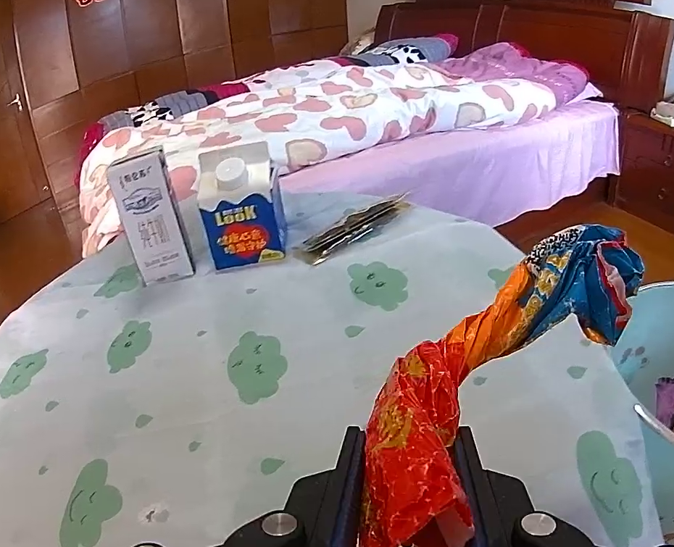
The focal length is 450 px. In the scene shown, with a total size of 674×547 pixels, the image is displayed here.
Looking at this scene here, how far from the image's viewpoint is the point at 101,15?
2.506 meters

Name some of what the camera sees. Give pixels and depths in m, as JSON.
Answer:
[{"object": "twisted wrapper", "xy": [479, 353], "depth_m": 0.130}]

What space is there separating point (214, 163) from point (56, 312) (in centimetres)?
23.1

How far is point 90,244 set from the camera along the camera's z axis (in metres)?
0.944

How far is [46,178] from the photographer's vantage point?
9.969 feet

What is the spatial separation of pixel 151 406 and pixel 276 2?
12.205 ft

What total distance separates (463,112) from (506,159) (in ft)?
0.686

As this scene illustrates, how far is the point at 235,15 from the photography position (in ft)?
10.019

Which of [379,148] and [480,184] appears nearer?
[379,148]

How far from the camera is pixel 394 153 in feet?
3.852

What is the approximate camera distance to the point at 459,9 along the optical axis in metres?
2.336

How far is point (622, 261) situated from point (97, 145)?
1501mm

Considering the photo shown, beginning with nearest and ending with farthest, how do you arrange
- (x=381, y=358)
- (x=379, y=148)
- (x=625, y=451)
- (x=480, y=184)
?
(x=625, y=451) → (x=381, y=358) → (x=379, y=148) → (x=480, y=184)

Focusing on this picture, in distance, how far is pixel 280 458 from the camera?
24.0 centimetres

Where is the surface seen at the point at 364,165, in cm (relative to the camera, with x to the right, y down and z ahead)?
(6.6, -27.6, 112.3)

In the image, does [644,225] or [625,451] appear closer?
[625,451]

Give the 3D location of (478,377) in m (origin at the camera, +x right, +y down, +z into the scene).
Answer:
(0.087, 0.064, 0.263)

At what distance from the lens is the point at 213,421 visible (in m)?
0.272
